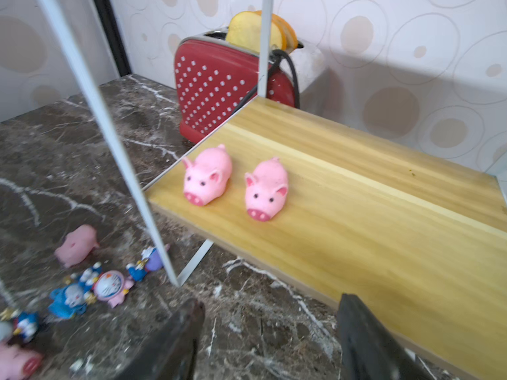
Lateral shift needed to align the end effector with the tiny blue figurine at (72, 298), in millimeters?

Left by 219 millimeters.

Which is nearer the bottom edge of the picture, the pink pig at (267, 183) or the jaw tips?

The jaw tips.

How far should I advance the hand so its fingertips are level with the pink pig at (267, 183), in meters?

0.081 meters.

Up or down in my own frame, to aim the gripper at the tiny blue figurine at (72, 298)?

Down.

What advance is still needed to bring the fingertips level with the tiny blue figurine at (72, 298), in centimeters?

9.8 centimeters.

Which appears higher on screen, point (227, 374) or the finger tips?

The finger tips.

